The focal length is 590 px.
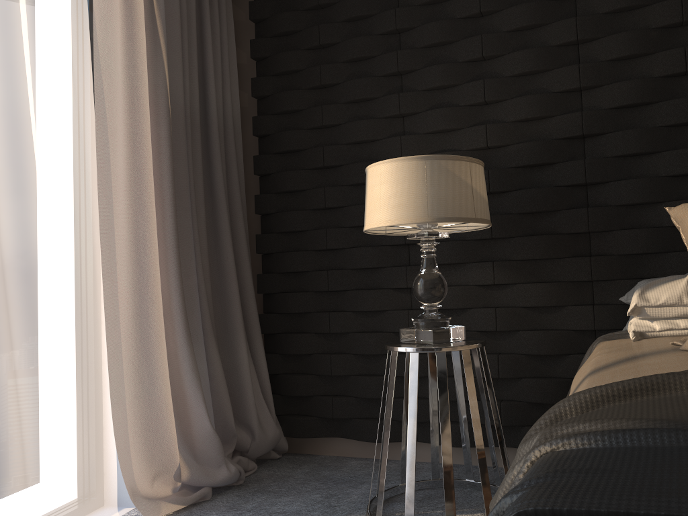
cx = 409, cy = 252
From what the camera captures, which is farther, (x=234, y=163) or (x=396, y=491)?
(x=234, y=163)

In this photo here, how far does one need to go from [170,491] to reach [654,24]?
2.64 metres

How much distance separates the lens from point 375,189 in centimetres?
203

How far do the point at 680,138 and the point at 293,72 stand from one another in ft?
5.95

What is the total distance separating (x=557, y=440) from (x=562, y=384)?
169 cm

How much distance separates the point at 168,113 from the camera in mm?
2349

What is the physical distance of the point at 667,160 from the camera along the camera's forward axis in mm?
2324

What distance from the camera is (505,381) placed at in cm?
254

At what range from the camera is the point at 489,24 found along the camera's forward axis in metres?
2.62

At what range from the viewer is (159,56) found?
7.73ft

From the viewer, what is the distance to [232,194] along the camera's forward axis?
2.90m

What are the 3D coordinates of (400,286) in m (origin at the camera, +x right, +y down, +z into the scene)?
(-0.04, 0.16, 2.68)

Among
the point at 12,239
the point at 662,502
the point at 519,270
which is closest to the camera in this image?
the point at 662,502

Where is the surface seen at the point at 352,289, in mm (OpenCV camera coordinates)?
(-267, 178, 2789)

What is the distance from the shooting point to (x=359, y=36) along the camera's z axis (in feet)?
9.16

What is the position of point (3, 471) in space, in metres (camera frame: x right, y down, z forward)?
(-1.13, 0.61, 1.65)

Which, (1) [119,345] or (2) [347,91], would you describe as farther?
(2) [347,91]

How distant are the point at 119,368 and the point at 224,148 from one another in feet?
3.92

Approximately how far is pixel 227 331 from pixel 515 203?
55.1 inches

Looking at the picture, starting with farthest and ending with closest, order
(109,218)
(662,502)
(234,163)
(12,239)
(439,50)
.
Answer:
(234,163) → (439,50) → (109,218) → (12,239) → (662,502)

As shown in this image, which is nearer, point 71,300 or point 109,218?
point 71,300

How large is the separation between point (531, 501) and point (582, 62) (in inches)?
87.2

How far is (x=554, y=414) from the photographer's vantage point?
999 millimetres
